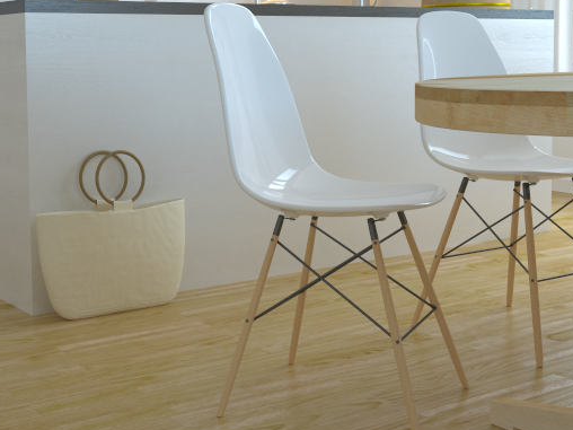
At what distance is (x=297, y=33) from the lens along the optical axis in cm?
347

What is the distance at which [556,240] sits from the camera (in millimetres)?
4208

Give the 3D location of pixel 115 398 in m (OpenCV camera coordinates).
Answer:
(-0.39, 0.42, 2.30)

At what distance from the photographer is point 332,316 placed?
9.92 feet

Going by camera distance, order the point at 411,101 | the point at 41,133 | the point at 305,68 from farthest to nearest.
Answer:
the point at 411,101, the point at 305,68, the point at 41,133

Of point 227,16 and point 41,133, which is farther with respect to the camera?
point 41,133

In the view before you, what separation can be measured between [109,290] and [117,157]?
0.42 metres

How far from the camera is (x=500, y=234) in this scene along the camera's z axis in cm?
424

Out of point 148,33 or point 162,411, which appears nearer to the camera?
point 162,411

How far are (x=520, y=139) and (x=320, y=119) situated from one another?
81 cm

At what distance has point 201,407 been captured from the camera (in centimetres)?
226

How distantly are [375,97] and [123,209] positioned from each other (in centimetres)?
118

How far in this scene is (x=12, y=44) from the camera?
2.95m

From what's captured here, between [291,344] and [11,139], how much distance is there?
3.69 feet

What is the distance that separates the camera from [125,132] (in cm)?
311

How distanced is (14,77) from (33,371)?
957 mm

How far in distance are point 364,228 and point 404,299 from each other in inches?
23.5

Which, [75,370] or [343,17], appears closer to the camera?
[75,370]

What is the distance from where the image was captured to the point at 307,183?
2387 mm

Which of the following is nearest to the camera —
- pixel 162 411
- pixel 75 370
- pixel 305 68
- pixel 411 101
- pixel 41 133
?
pixel 162 411

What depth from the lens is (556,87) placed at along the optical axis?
5.16ft

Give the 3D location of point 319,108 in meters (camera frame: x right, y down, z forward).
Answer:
(0.12, -0.38, 3.58)

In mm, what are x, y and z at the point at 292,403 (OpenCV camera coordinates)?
(12, 420, 2290)
